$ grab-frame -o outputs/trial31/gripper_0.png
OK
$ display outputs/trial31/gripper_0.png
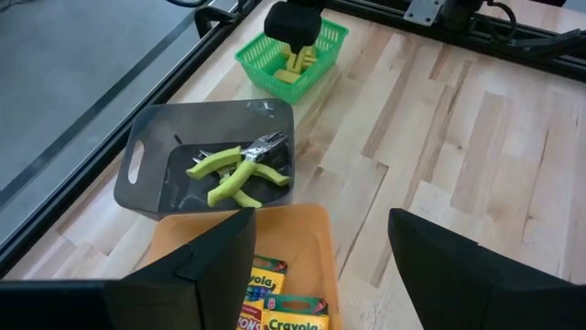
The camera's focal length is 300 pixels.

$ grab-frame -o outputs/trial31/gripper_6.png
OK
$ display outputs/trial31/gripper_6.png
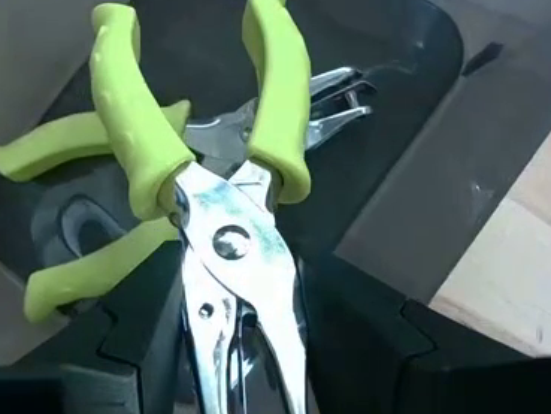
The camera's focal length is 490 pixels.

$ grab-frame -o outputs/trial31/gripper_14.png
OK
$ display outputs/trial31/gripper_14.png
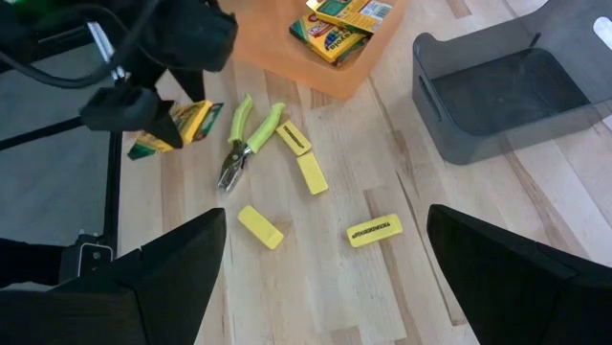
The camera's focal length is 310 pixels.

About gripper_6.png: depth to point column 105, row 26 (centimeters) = 12.6
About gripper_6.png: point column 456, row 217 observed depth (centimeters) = 18.5
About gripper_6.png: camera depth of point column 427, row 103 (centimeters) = 18.6
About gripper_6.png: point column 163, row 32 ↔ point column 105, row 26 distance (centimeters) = 6.2
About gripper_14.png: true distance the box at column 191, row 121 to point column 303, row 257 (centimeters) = 19.8
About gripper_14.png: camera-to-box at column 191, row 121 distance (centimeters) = 35.4
